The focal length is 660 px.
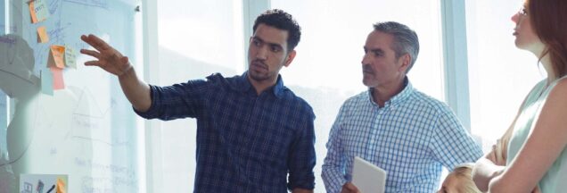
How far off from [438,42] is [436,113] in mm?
771

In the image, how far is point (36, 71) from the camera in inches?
89.7

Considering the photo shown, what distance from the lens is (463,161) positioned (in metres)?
2.42

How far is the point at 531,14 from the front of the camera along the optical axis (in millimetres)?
1387

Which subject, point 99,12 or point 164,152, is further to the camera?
point 164,152

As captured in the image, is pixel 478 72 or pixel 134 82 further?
pixel 478 72

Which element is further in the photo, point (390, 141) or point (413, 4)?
point (413, 4)

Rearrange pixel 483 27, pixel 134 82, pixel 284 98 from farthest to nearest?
pixel 483 27 > pixel 284 98 > pixel 134 82

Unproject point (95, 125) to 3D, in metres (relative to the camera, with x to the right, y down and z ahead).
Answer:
(-0.74, 0.11, 2.61)

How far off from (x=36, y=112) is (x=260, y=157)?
2.63 feet

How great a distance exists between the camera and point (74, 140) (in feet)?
8.10

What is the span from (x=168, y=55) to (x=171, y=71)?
77 mm

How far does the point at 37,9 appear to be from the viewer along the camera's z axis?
229 centimetres

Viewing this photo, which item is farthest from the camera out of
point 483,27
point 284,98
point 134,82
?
point 483,27

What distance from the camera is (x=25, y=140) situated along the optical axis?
2.24m

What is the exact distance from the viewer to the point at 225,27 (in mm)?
3439

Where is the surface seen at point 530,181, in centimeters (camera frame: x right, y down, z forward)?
(50, 17, 134)

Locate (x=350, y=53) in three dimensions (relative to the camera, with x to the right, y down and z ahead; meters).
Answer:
(0.33, -0.21, 3.25)

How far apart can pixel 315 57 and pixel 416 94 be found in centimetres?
85

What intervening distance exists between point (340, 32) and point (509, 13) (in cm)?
80

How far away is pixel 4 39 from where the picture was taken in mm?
2197

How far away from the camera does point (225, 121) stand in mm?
2420

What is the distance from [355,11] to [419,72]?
1.43ft
